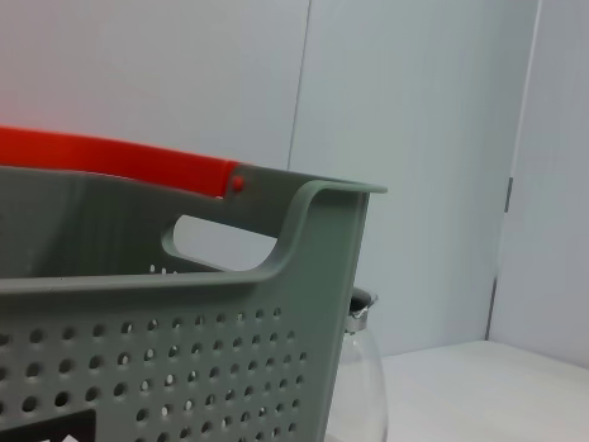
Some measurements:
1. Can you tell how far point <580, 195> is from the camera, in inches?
35.4 inches
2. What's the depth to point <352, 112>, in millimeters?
719 millimeters
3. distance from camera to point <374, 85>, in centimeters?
73.5 centimeters
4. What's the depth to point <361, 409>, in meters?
0.501 meters
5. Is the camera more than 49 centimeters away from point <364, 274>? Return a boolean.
True
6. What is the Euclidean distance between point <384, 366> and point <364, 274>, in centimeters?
9.9 centimeters
